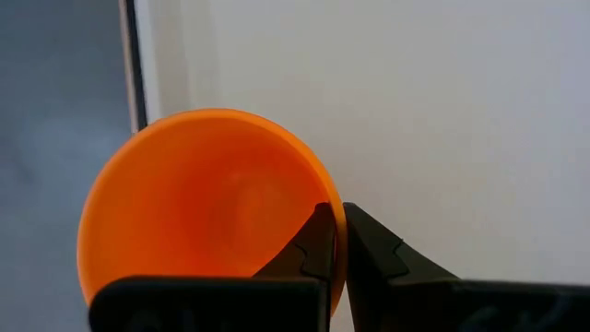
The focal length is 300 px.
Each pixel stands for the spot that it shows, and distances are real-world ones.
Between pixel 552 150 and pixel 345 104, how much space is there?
12.2 centimetres

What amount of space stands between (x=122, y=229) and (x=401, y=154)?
14.8 cm

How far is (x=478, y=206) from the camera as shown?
170 millimetres

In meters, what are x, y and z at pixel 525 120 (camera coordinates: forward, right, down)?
(0.175, 0.135, -0.029)

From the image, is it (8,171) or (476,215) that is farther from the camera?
(8,171)

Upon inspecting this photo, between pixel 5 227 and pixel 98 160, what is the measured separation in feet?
0.265

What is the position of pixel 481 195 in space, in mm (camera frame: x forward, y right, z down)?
(171, 106, 15)

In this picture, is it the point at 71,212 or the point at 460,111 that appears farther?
the point at 71,212

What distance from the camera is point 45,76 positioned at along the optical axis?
21.9 centimetres

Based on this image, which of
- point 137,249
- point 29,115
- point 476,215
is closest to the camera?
point 137,249

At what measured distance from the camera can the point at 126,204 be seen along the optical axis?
105 millimetres

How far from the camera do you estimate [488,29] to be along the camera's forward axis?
185 mm

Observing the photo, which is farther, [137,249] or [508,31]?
[508,31]

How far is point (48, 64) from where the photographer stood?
220 mm

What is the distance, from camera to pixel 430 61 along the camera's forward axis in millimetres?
186

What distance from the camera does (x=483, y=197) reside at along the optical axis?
17.1cm

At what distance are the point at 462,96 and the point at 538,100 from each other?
0.143 feet

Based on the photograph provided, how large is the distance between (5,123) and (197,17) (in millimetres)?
163

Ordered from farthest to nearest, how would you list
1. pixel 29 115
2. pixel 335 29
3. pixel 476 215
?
pixel 29 115, pixel 335 29, pixel 476 215

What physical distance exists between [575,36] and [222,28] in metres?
0.221

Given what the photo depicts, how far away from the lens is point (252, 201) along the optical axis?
0.458 feet

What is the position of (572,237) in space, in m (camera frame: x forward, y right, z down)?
(0.163, 0.152, 0.037)

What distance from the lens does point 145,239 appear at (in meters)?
0.112
